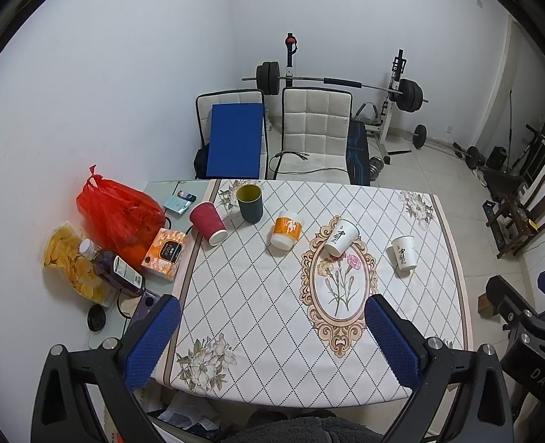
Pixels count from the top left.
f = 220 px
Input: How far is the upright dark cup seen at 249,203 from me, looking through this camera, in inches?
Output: About 22.9 in.
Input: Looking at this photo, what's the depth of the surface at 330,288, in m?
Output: About 0.530 m.
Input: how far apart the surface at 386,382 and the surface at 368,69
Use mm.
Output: About 2314 mm.
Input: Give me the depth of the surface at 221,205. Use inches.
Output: About 27.8 in.
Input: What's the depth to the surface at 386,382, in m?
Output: About 0.371 m.
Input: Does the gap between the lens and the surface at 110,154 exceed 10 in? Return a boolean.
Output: True
